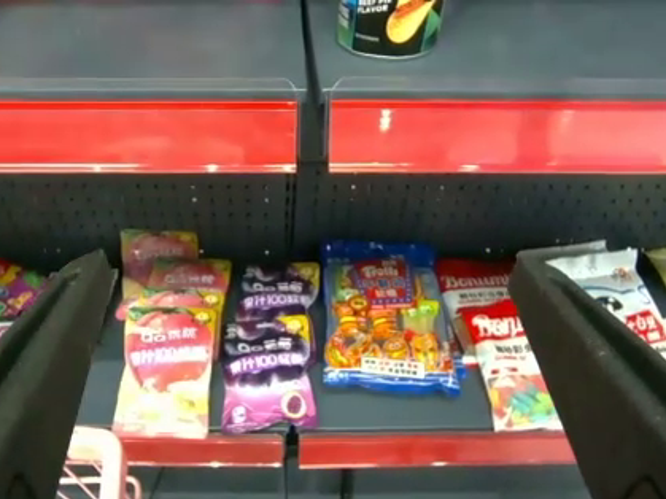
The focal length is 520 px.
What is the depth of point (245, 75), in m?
0.29
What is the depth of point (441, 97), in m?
0.28
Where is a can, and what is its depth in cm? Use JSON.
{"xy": [390, 29], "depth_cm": 30.9}
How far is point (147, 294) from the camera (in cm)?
69.4
